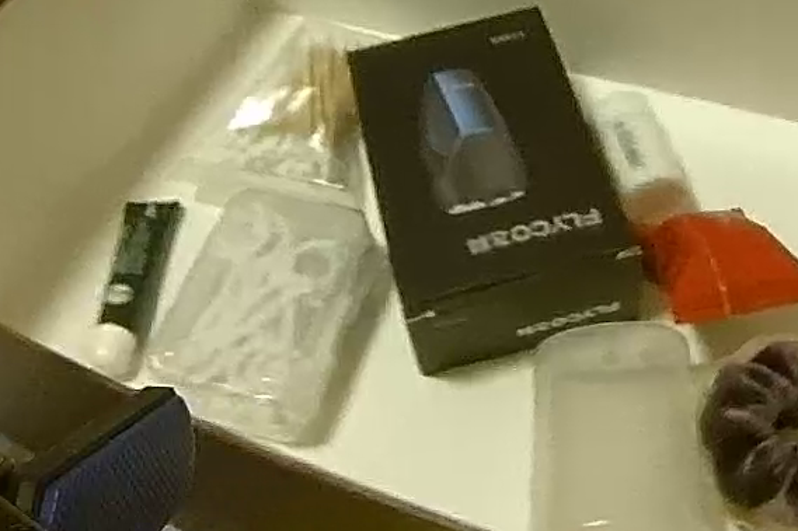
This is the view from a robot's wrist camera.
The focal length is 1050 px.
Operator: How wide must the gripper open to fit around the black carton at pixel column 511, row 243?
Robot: 7.8 centimeters
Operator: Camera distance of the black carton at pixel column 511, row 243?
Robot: 33.7 centimeters
